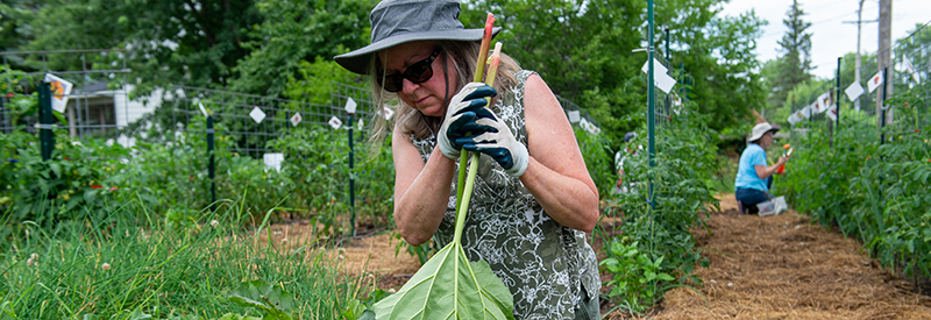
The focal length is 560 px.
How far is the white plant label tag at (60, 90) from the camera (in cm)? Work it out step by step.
Endpoints: (64, 79), (53, 110)
Actual size: about 26.6 cm
Apparent size = sqrt((64 - 53)^2 + (110 - 79)^2) = 33 px
Depth = focal length * actual size / apparent size = 560 * 26.6 / 33 = 451.4 cm
